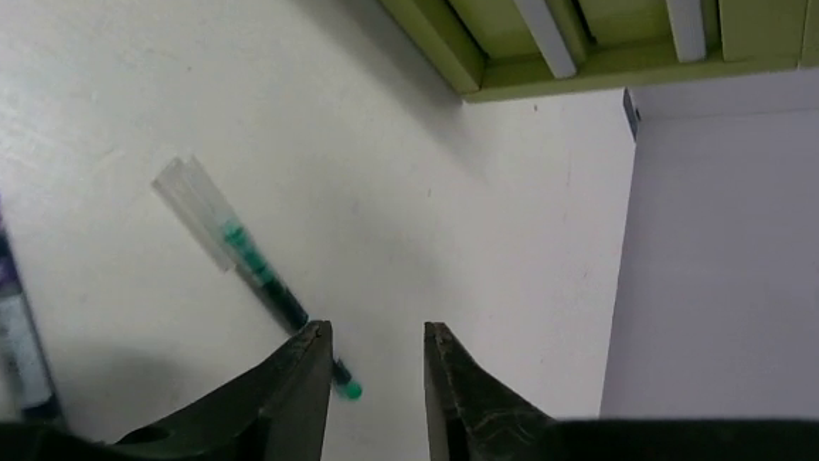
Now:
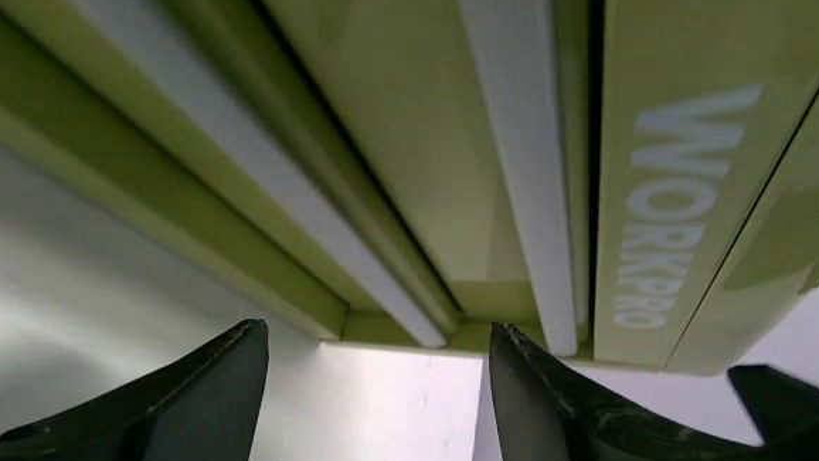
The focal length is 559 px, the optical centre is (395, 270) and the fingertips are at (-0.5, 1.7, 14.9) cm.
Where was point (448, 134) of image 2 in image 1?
out of view
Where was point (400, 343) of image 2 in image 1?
[533, 83]
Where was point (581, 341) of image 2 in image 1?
[711, 45]
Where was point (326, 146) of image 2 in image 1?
out of view
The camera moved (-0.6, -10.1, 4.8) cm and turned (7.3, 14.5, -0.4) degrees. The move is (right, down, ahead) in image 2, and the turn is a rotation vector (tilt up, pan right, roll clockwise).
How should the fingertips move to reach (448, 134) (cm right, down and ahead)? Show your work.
In image 1: out of view, so can't triangulate
Estimated depth ~ 13.2 cm
Right of the camera = (x - centre x) * depth / focal length = (448 - 395) * 13.2 / 559 = 1.3 cm
Down from the camera = (y - centre y) * depth / focal length = (134 - 270) * 13.2 / 559 = -3.2 cm
From the fingertips = (right, down, depth) - fingertips = (1.3, -3.2, 13.2) - (-0.5, 1.7, 14.9) = (1.8, -4.9, -1.7) cm
Between the fingers? no
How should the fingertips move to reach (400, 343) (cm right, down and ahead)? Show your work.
In image 1: (533, 83)
Lens distortion: small
Corrected for the turn = (533, 83) rotated by (-7.3, -14.5, 0.4) degrees = (388, 164)
Parallax in y = 164 - 343 = -179 px
Pixels from centre = 164 - 270 = -106 px
Depth = (focal length * move down - pixels from centre * move ahead) / parallax = (559 * (-10.1) - (-106) * 4.8) / (-179) = (-5645.9 - (-508.8)) / (-179) = -5137.1 / (-179) = 28.7 cm
Right of the camera = (x - centre x) * depth / focal length = (400 - 395) * 28.7 / 559 = 0.3 cm
Down from the camera = (y - centre y) * depth / focal length = (343 - 270) * 28.7 / 559 = 3.7 cm
From the fingertips = (right, down, depth) - fingertips = (0.3, 3.7, 28.7) - (-0.5, 1.7, 14.9) = (0.8, 2.0, 13.8) cm
Between the fingers? no
